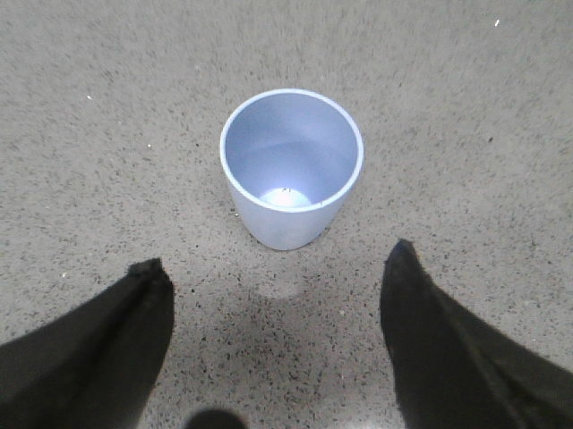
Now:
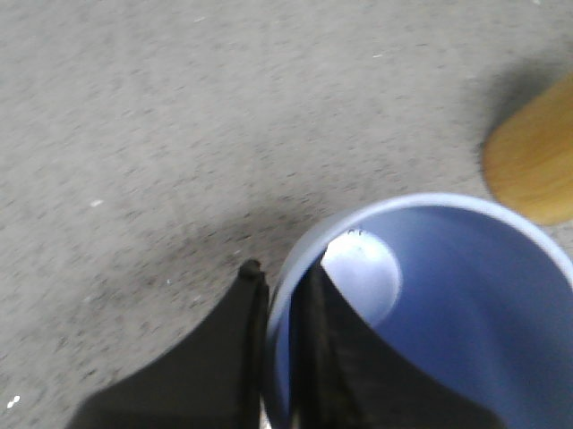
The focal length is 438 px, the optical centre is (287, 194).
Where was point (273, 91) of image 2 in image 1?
[455, 36]
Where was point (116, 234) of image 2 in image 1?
[334, 97]
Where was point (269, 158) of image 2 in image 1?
[447, 75]
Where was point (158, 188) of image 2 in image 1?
[366, 77]
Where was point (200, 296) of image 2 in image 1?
[387, 147]
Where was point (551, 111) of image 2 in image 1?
out of view
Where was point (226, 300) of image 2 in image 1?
on the gripper
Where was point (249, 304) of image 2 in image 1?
on the gripper
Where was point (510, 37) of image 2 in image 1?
out of view
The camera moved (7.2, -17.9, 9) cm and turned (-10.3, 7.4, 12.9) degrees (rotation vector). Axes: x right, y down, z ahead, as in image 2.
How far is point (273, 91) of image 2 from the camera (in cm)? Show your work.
In image 1: (455, 36)
Lens distortion: small
Corrected for the turn = (455, 36) rotated by (10.3, -7.4, -12.9) degrees = (355, -82)
Disparity in y = -82 - 91 = -173 px
Pixels from centre = -82 - 194 = -276 px
Depth = (focal length × move down - pixels from centre × move ahead) / disparity = (438 × (-17.9) - (-276) × 9) / (-173) = (-7840.2 - (-2484)) / (-173) = -5356.2 / (-173) = 31.0 cm
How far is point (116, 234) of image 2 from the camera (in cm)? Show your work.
In image 1: (334, 97)
Lens distortion: small
Corrected for the turn = (334, 97) rotated by (10.3, -7.4, -12.9) degrees = (245, 9)
Disparity in y = 9 - 234 = -225 px
Pixels from centre = 9 - 194 = -185 px
Depth = (focal length × move down - pixels from centre × move ahead) / disparity = (438 × (-17.9) - (-185) × 9) / (-225) = (-7840.2 - (-1665)) / (-225) = -6175.2 / (-225) = 27.4 cm
